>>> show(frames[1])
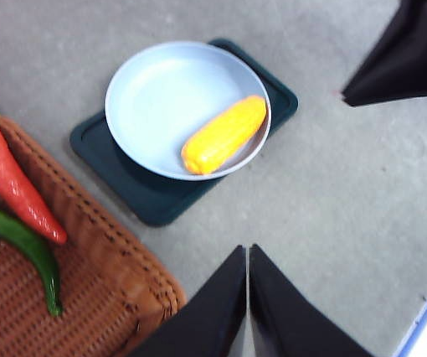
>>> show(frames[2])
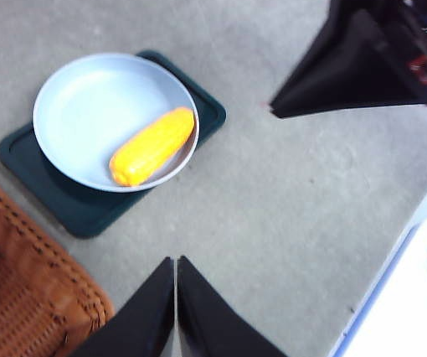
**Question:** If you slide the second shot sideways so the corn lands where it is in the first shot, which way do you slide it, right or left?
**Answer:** right

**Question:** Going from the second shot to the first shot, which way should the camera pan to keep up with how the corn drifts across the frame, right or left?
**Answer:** right

